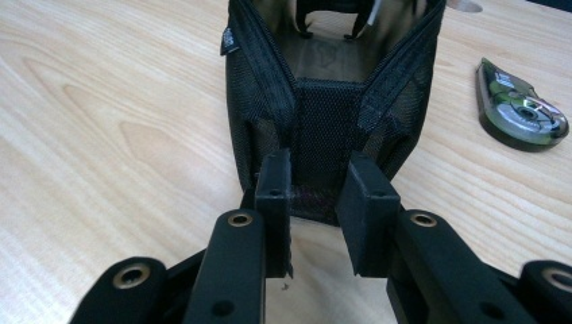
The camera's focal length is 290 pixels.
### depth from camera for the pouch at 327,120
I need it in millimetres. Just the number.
85

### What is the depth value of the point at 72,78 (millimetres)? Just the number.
203

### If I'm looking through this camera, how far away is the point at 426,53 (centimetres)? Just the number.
10.4

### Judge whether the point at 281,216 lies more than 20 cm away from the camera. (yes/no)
no

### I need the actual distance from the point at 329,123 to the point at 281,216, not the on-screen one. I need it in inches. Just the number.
1.2

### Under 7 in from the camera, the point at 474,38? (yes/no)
no

